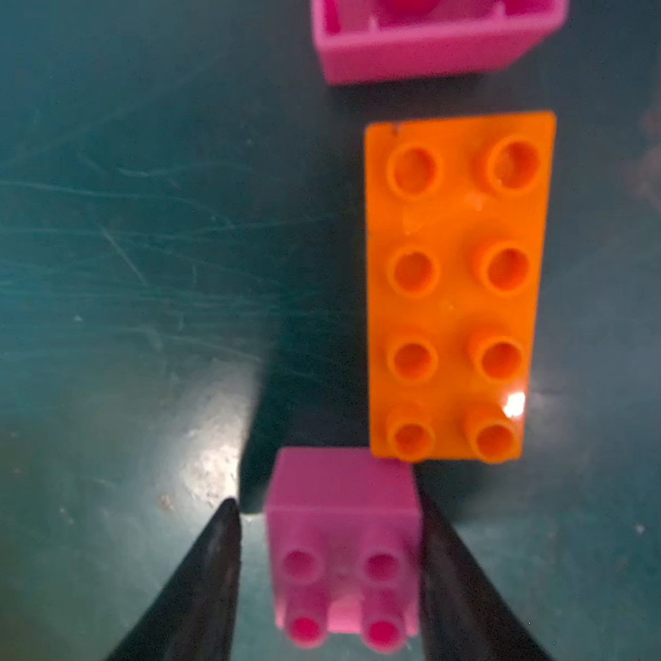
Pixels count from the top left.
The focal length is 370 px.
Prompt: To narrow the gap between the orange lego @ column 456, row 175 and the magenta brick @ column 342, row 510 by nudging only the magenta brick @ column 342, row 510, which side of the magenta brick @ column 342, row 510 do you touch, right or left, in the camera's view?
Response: left

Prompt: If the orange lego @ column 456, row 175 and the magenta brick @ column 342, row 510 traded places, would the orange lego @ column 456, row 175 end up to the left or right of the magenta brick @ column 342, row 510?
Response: left

